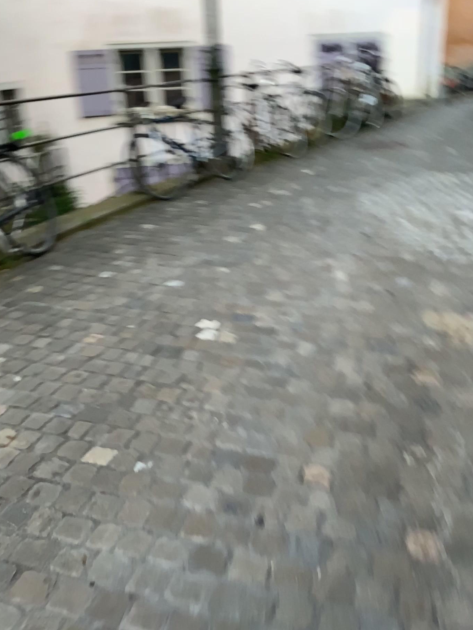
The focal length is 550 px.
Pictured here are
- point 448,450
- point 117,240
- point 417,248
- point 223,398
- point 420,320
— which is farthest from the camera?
point 117,240

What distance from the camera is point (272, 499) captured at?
5.42 ft

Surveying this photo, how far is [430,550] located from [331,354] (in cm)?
107

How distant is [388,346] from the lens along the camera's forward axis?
245cm

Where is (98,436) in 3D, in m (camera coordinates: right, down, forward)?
(-0.49, 0.43, 1.96)

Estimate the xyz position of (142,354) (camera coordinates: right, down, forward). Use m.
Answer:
(-0.42, 0.18, 2.50)

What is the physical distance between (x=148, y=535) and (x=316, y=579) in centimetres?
47

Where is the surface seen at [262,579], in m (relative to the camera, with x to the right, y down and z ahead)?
(0.06, 0.66, 1.39)

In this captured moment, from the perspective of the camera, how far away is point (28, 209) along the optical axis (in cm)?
391

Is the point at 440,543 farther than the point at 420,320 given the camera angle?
No

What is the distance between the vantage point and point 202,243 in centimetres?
400

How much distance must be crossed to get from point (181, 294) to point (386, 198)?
7.90 ft

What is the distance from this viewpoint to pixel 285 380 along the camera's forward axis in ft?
7.40

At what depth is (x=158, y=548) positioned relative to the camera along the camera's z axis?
150cm

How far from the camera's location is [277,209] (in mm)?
4684

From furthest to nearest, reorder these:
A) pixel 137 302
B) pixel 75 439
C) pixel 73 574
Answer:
pixel 137 302 → pixel 75 439 → pixel 73 574

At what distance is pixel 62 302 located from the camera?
310 cm

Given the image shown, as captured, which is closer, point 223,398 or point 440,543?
point 440,543

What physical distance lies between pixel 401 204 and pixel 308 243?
3.90ft

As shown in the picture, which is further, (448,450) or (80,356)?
(80,356)

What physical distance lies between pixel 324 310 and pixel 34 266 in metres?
2.03

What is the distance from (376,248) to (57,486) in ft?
8.48

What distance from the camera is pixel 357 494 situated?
5.42 ft
